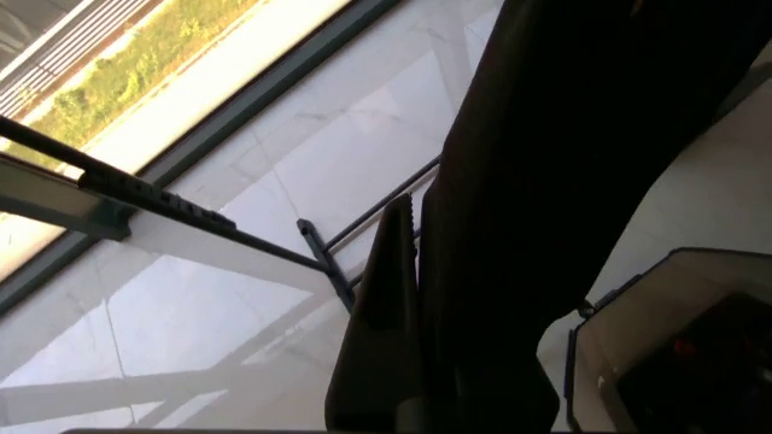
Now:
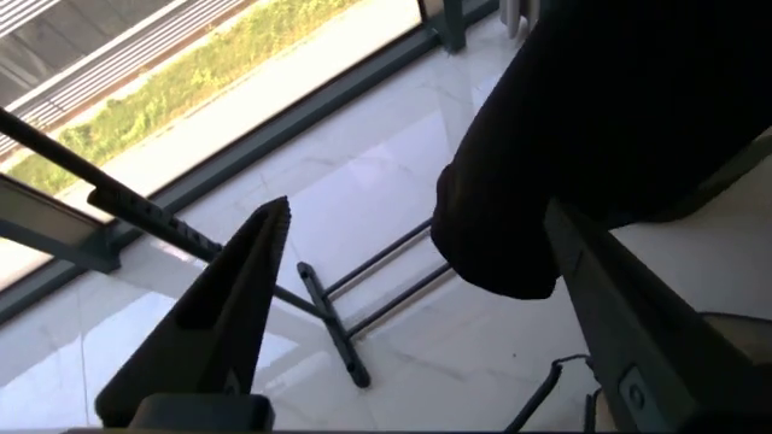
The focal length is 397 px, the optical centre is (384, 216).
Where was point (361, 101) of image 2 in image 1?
[349, 49]
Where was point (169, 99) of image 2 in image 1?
[159, 55]
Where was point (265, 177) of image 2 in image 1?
[260, 137]
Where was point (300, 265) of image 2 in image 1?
[300, 222]
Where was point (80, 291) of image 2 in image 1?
[97, 257]
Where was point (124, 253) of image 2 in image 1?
[133, 221]
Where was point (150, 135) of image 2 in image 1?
[145, 95]
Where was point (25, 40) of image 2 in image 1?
[3, 2]
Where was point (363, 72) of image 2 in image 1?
[349, 18]
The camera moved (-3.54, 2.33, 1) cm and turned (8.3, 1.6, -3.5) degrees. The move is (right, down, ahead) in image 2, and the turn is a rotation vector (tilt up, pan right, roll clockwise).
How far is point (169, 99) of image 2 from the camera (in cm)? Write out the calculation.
In image 1: (159, 55)
Lens distortion: small
With the camera's turn undone = (159, 55) rotated by (-8.3, -1.6, 3.5) degrees = (164, 104)
Disparity in x = 164 - 169 = -5 px, too small to triangulate
Estimated depth ≈ 267.6 cm
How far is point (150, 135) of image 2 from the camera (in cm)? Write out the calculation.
In image 1: (145, 95)
Lens distortion: small
With the camera's turn undone = (145, 95) rotated by (-8.3, -1.6, 3.5) degrees = (144, 140)
Disparity in x = 144 - 150 = -6 px, too small to triangulate
Estimated depth ≈ 262.7 cm
